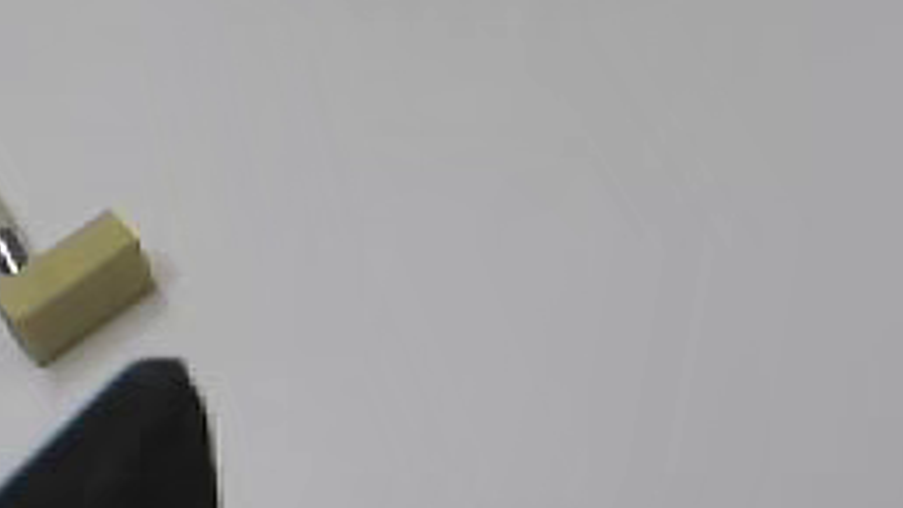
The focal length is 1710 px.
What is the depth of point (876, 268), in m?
0.395
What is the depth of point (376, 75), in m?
0.429
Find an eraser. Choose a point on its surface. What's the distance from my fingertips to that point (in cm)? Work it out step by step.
Where the fingertips would meet: at (578, 489), depth ≈ 12.1 cm
Eraser: at (71, 285), depth ≈ 37.0 cm
Forward = object depth − fingertip depth = 37.0 − 12.1 = 24.9 cm
Right of the fingertips ≈ -11.1 cm
Down from the fingertips ≈ 0.8 cm
Total distance = √(forward² + right² + down²) = √(24.9² + (-11.1)² + 0.8²) = 27.3 cm
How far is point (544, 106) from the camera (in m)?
0.423
